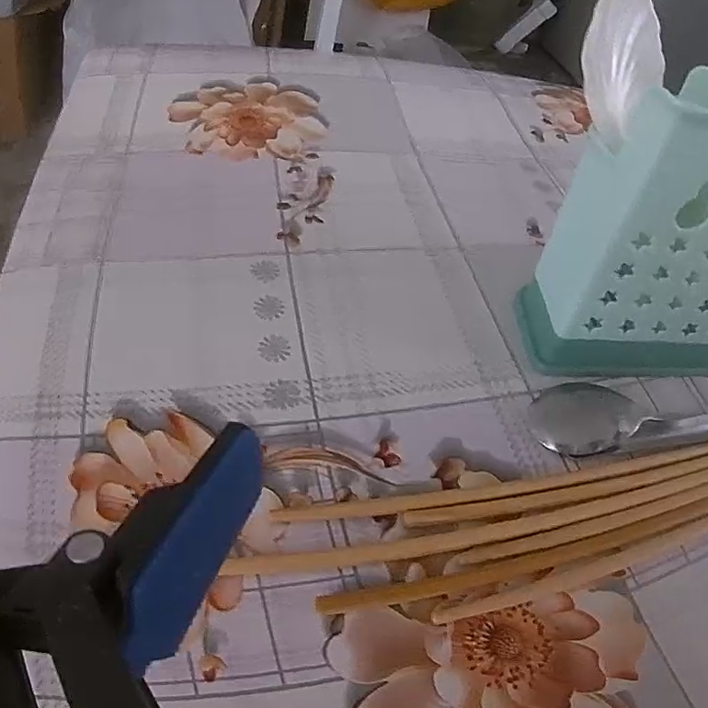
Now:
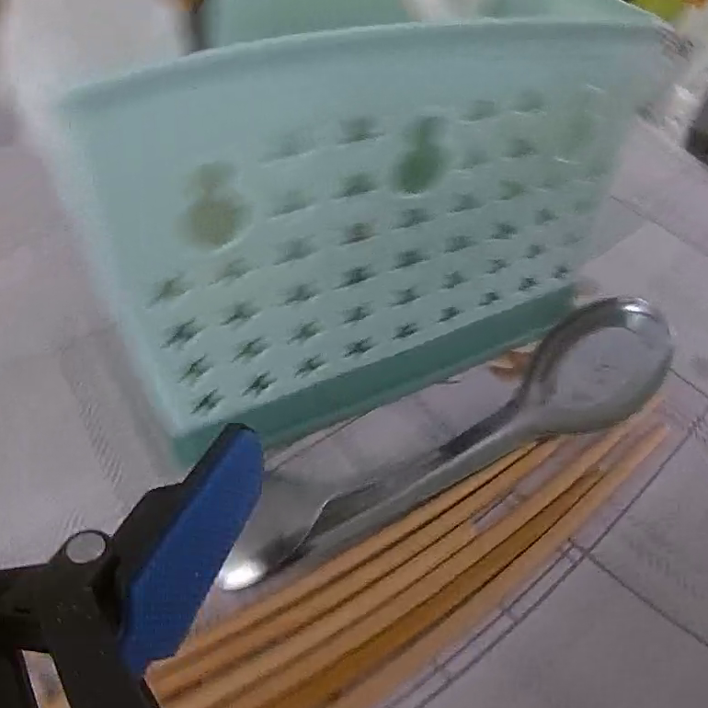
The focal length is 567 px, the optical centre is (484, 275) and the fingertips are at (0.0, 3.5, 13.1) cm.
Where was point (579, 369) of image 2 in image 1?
out of view
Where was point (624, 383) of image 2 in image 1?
out of view
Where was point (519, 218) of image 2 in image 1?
out of view
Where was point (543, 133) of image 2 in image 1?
out of view
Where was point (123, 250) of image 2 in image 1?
[641, 205]
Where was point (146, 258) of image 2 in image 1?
[649, 215]
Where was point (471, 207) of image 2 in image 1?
out of view
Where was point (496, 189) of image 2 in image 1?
out of view
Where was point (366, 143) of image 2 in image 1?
out of view
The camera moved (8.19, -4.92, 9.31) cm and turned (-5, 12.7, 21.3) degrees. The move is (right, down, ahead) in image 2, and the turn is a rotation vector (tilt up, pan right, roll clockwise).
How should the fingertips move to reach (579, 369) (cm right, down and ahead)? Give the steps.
Match in image 1: out of view, so can't triangulate
Depth ≈ 21.2 cm
Right of the camera = (x - centre x) × depth / focal length = (579 - 484) × 21.2 / 567 = 3.6 cm
Down from the camera = (y - centre y) × depth / focal length = (369 - 275) × 21.2 / 567 = 3.5 cm
From the fingertips = (right, down, depth) - fingertips = (3.6, 3.5, 21.2) - (0.0, 3.5, 13.1) = (3.6, 0.0, 8.1) cm
Between the fingers? no
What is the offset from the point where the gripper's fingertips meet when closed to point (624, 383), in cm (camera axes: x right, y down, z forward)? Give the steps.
Match in image 1: out of view, so can't triangulate
Depth ≈ 21.2 cm
Right of the camera ≈ 5.4 cm
Down from the camera ≈ 4.2 cm
From the fingertips = (right, down, depth) - fingertips = (5.4, 4.2, 21.2) - (0.0, 3.5, 13.1) = (5.4, 0.7, 8.1) cm
Between the fingers? no
